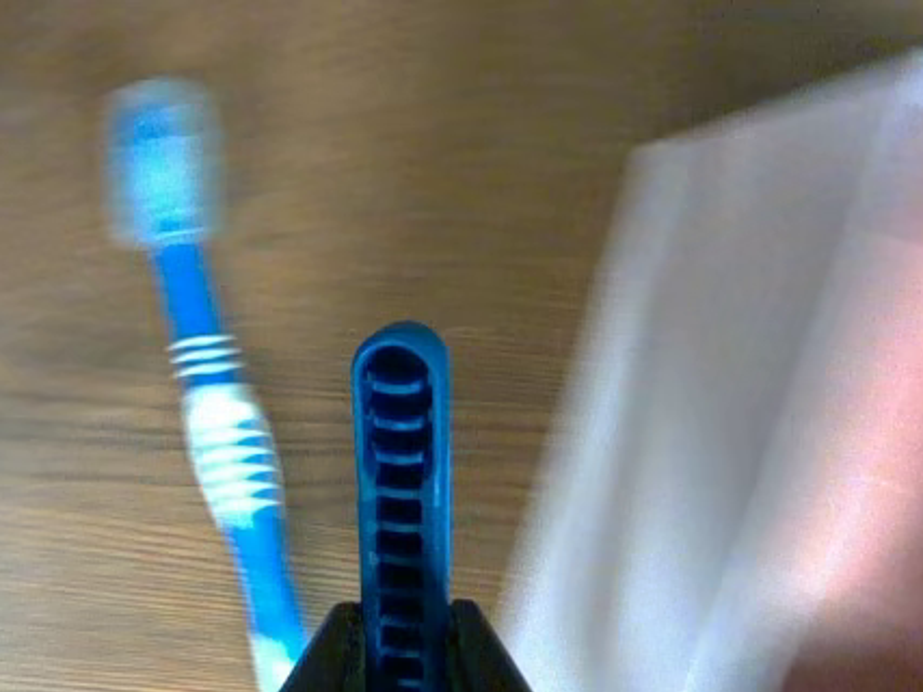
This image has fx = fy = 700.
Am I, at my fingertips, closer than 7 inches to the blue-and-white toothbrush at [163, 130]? Yes.
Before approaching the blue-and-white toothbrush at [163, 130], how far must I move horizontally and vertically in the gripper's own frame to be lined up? Left by 2.4 inches, then up by 2.1 inches.
